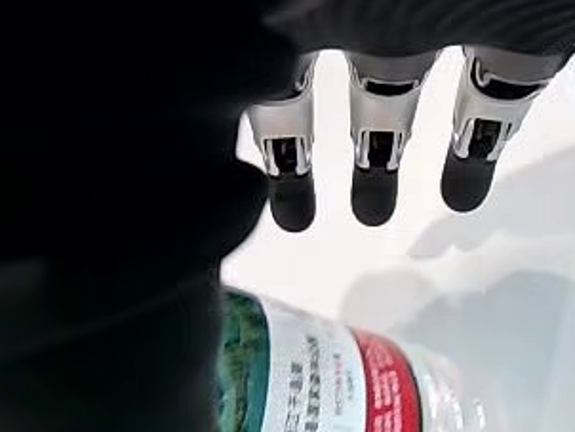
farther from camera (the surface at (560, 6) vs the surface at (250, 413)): surface at (250, 413)
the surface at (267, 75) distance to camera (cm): 5.8
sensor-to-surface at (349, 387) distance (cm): 13.5
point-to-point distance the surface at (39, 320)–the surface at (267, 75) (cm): 3.1
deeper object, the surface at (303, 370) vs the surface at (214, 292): surface at (303, 370)
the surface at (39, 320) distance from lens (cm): 5.3
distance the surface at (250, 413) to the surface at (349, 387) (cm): 2.6
